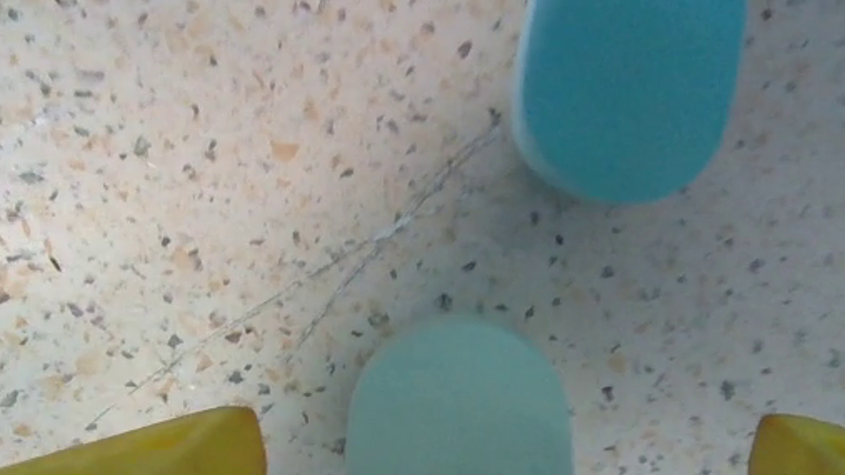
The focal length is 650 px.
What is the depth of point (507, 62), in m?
0.139
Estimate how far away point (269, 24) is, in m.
0.133
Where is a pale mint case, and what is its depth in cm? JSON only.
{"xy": [460, 470], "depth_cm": 11.2}
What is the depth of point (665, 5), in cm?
11.6
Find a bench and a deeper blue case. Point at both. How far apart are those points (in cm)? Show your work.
Bench: at (164, 60), depth ≈ 13.0 cm
Deeper blue case: at (630, 44), depth ≈ 11.6 cm
Offset in the image plane ≈ 9.1 cm
Depth offset = 13.0 − 11.6 = 1.4 cm
Total distance = √(offset in the image plane² + depth offset²) = √(9.1² + 1.4²) = 9.2 cm
